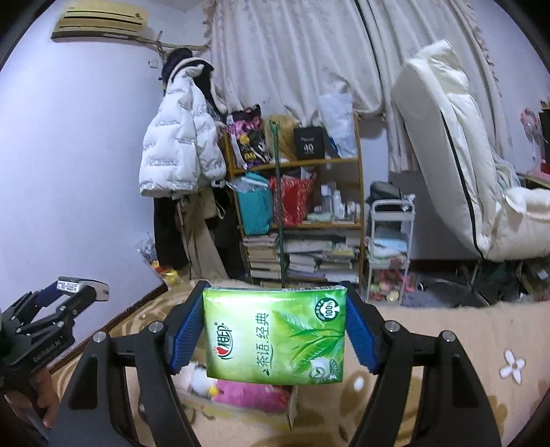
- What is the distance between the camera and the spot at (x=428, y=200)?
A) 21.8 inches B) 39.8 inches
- B
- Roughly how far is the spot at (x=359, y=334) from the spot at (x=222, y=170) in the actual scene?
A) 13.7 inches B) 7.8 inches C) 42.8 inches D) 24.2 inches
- C
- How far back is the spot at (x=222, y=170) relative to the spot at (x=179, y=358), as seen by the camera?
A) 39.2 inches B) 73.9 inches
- A
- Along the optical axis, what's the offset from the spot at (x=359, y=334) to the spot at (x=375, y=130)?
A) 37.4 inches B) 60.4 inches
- A
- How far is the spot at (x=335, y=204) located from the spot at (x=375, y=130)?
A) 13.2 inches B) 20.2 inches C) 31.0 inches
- B
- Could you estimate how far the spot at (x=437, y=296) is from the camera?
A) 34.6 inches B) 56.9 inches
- A
